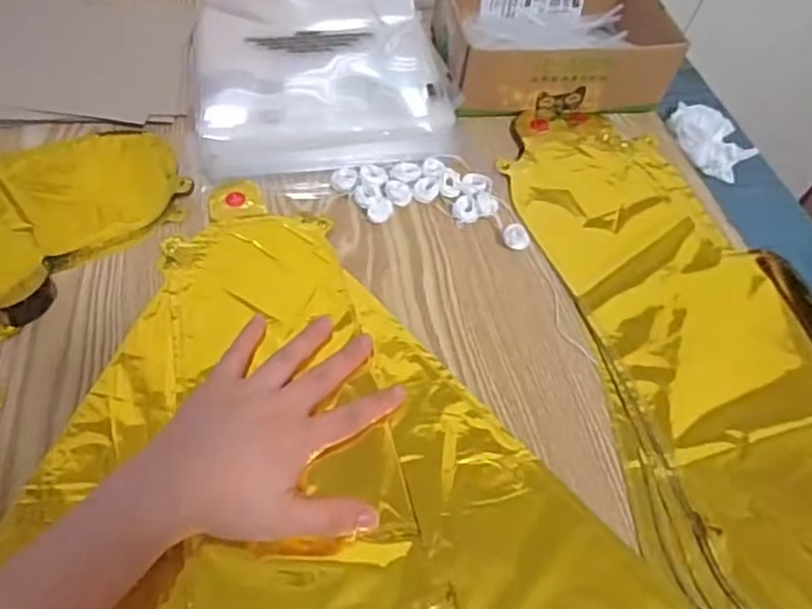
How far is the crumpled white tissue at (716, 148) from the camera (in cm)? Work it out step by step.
Edge pixels: (667, 118), (735, 180)
Physical size ≈ 7.8 cm
Size in the image = √((735 - 667)² + (180 - 118)²) = 92 px
Focal length ≈ 650 px
Depth = focal length · physical size / size in the image = 650 · 7.8 / 92 = 55.1 cm
